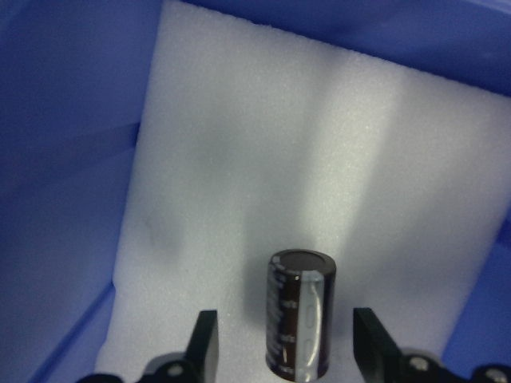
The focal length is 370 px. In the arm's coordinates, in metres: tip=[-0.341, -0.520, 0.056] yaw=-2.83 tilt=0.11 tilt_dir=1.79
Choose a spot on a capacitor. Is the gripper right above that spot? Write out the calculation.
Capacitor: at (300, 274)
Where the gripper would land: (283, 312)
Error right in the image ≈ 0.007 m
Error up in the image ≈ 0.019 m
Image right, in the arm's axes = (cos(yaw), sin(yaw)) = (cos(-2.83), sin(-2.83)) = (-0.952, -0.307)
Image up, in the arm's axes = (-sin(yaw), cos(yaw)) = (0.307, -0.952)
Move = error right × image right + error up × image up = 0.007 × (-0.952, -0.307) + 0.019 × (0.307, -0.952) = (-0.001, -0.020) m
Goal = tip + move = (-0.341, -0.520) + (-0.001, -0.020) = (-0.342, -0.540) m
Distance to move = √((-0.001)² + (-0.020)²) = 0.02002 m
Lined up (within 0.02 m)? 0.02002 ≥ 0.02, so no
